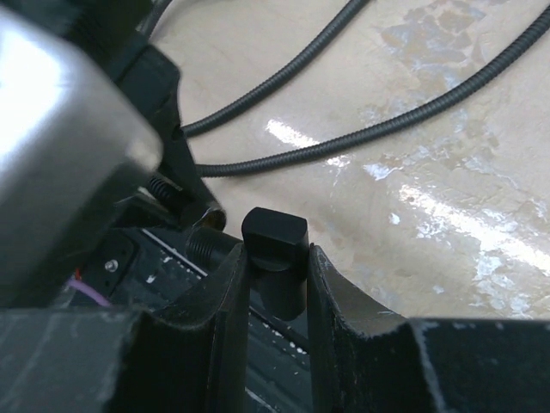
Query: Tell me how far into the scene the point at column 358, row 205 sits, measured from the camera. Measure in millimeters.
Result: 318
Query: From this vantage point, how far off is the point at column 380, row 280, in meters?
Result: 0.304
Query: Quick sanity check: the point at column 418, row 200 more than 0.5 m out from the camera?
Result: No.
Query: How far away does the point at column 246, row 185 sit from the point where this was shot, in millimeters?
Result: 355
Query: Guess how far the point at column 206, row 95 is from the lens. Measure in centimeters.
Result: 38.3
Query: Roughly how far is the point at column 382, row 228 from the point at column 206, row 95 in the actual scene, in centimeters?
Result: 24.2
